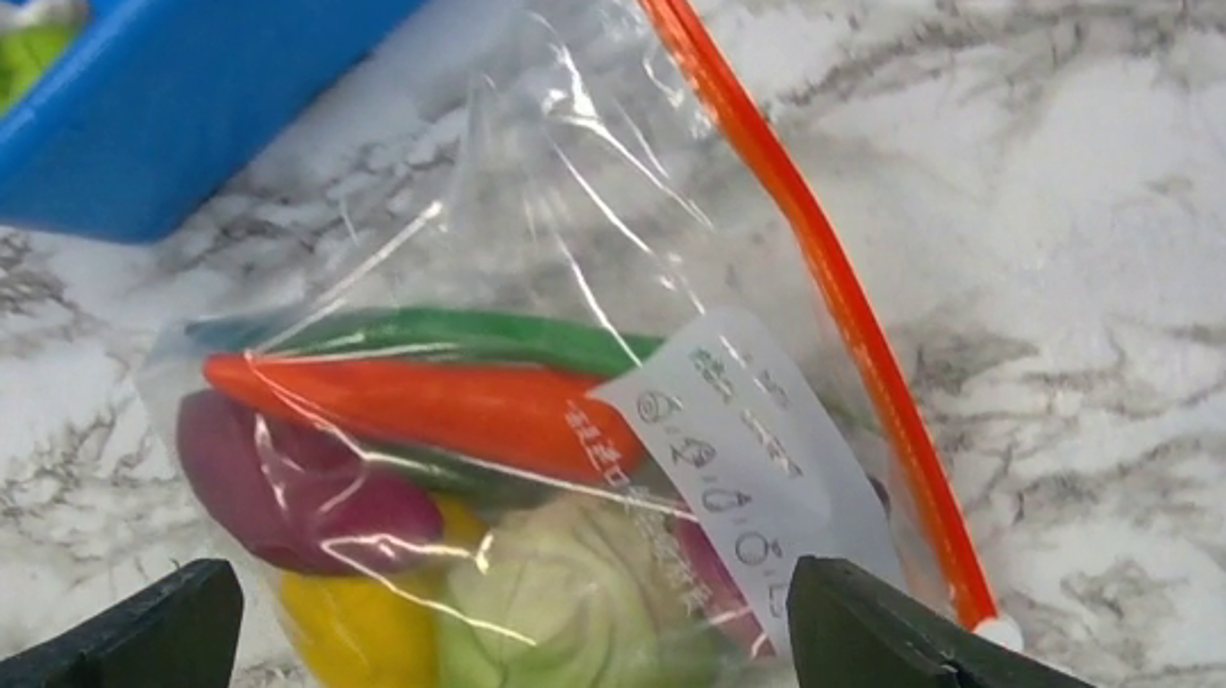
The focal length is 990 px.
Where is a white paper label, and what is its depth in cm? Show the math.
Pixel: (718, 405)
Edges: (699, 520), (832, 425)
Span in the image = sqrt((832 - 699)**2 + (520 - 425)**2) = 163 px
True span ~ 4.8 cm
Distance from the camera = focal length * true span / span in the image = 990 * 4.8 / 163 = 29.2 cm
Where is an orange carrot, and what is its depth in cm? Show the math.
Pixel: (509, 416)
Edges: (213, 356), (638, 441)
Span in the image = sqrt((638 - 213)**2 + (441 - 356)**2) = 433 px
True span ~ 13.8 cm
Distance from the camera = focal length * true span / span in the image = 990 * 13.8 / 433 = 31.6 cm
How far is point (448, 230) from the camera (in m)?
0.424
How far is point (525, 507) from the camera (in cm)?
30.2
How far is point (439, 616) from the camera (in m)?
0.300
